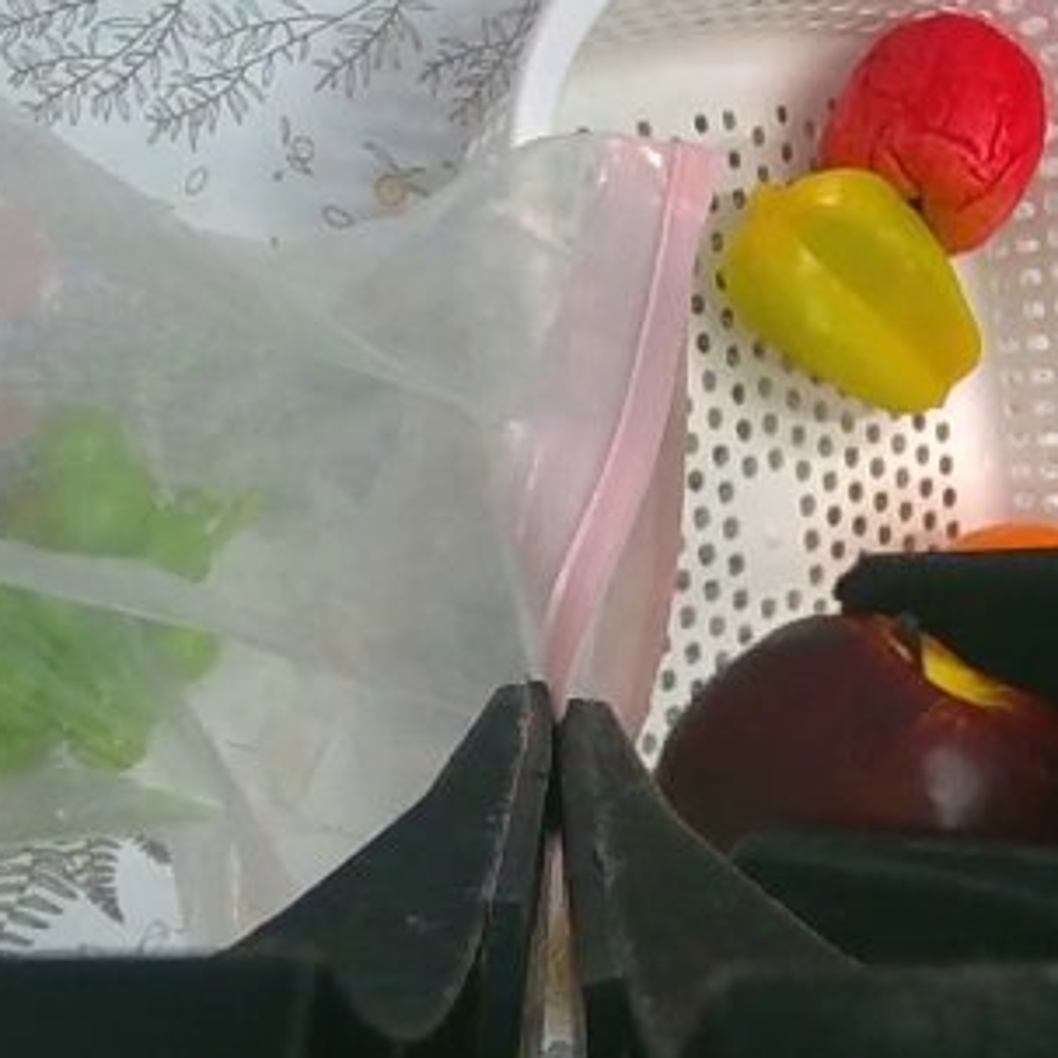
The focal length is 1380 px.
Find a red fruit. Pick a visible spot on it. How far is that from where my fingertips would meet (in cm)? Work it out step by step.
Where the fingertips would meet: at (553, 723), depth ≈ 14.9 cm
Red fruit: at (937, 120), depth ≈ 39.0 cm
Forward = object depth - fingertip depth = 39.0 - 14.9 = 24.1 cm
Right of the fingertips ≈ 10.7 cm
Down from the fingertips ≈ -14.3 cm
Straight-line distance = sqrt(forward^2 + right^2 + down^2) = sqrt(24.1^2 + 10.7^2 + (-14.3)^2) = 30.0 cm
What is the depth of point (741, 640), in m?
0.446
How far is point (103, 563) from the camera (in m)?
0.321
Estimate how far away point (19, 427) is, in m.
0.321
